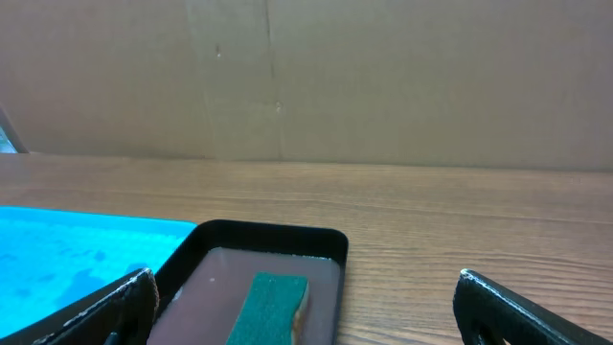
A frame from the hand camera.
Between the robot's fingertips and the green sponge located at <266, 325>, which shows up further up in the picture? The robot's fingertips.
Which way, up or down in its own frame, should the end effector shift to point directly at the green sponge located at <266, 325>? Down.
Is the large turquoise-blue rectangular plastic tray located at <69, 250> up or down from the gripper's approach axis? Down.
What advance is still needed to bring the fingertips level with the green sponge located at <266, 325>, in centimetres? Around 10.9 cm.
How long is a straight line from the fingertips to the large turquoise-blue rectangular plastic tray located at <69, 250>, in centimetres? Around 44.5 cm.
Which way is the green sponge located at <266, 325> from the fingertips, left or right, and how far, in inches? 1.2 in to the left.
